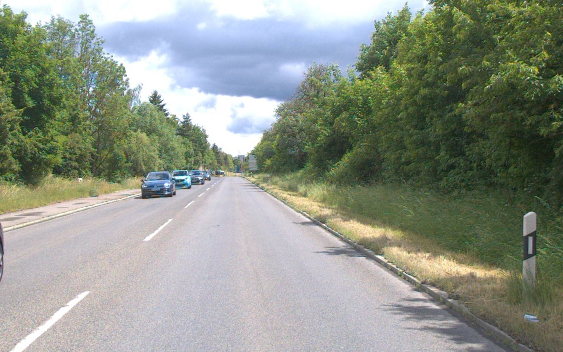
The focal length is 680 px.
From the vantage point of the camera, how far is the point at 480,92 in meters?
12.7

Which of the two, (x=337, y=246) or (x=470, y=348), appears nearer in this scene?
(x=470, y=348)

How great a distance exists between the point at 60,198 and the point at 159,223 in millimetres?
15717

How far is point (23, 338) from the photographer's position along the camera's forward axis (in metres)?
6.11

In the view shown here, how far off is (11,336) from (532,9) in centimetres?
1224

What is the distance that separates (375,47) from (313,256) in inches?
1572

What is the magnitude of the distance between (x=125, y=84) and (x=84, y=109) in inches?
427

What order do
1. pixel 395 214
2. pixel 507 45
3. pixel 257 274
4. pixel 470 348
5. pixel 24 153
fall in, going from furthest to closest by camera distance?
1. pixel 24 153
2. pixel 395 214
3. pixel 507 45
4. pixel 257 274
5. pixel 470 348

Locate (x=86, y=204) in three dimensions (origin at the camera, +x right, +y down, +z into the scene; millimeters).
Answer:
(-9212, 1257, 31630)

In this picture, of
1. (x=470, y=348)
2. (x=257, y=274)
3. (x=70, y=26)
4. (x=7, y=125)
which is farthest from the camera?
(x=70, y=26)

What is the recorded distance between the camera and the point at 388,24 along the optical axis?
1996 inches

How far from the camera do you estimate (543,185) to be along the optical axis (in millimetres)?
15517

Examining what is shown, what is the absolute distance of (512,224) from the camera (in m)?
14.0

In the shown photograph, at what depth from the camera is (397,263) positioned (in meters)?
10.9

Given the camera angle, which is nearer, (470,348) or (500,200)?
(470,348)

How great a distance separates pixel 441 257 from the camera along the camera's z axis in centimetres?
1130

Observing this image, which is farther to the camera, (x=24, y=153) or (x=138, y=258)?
(x=24, y=153)

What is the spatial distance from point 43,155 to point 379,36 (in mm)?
26088

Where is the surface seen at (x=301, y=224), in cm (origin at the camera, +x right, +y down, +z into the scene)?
(57, 131, 1925)

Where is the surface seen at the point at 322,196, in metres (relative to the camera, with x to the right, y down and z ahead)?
(2.05, 1.00, 33.93)

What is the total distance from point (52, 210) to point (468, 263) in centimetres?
2014

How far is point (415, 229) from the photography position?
56.3ft

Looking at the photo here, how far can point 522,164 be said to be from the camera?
15296mm
